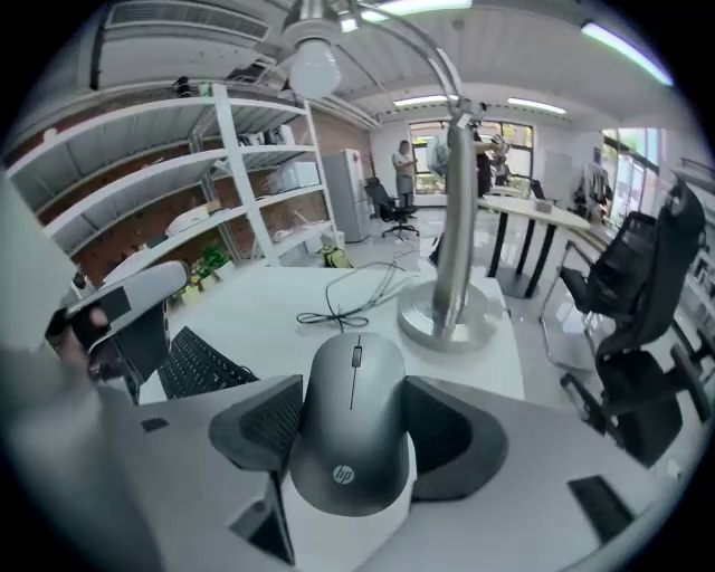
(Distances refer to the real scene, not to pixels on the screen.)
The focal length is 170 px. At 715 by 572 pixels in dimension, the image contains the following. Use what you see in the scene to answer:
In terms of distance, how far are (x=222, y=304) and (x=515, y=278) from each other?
2115 mm

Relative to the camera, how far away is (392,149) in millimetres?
3420

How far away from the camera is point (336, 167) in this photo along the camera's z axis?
207.7 centimetres

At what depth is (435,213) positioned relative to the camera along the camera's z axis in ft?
11.272

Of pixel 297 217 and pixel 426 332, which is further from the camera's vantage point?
pixel 297 217

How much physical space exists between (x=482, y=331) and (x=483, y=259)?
2077 millimetres

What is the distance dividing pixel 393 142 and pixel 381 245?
3.123 m

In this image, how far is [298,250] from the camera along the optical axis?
2.140 meters

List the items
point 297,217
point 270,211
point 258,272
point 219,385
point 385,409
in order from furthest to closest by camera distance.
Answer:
point 297,217 > point 270,211 > point 258,272 > point 219,385 > point 385,409

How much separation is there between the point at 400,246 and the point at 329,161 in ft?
5.272

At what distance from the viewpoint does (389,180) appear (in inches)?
150.97

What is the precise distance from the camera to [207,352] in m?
0.221

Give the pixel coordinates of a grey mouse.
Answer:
(352, 430)

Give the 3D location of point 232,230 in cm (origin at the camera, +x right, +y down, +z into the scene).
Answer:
(-121.5, -59.2, 137.1)

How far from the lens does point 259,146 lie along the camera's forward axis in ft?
2.938

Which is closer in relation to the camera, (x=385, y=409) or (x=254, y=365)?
(x=385, y=409)

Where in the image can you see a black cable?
(363, 296)

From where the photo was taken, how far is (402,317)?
227 millimetres

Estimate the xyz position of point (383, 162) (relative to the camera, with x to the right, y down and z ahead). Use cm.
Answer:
(63.6, -325.9, 364.5)
